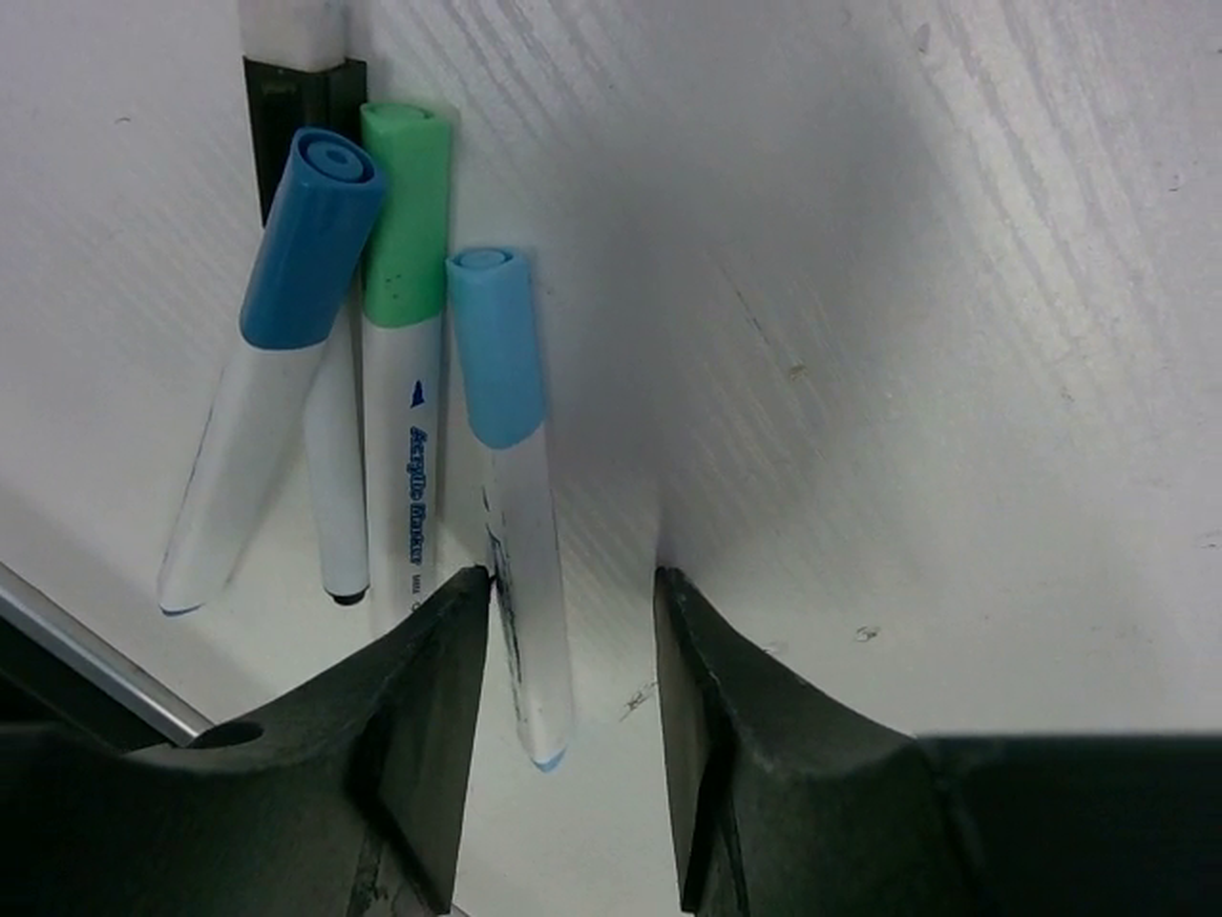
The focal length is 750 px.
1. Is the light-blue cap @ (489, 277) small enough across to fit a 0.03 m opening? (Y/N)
Y
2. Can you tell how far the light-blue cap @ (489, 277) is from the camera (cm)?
11
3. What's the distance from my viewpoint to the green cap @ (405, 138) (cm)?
10
